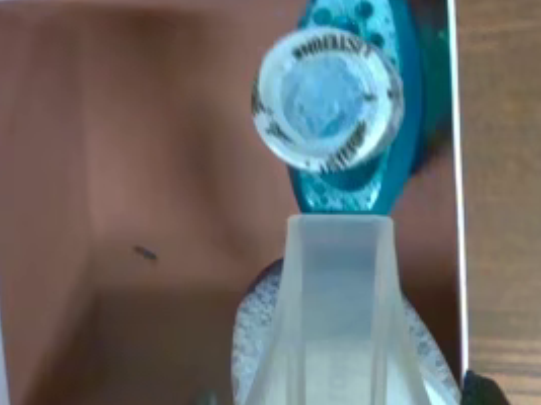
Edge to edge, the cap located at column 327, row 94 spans 0.033 m.
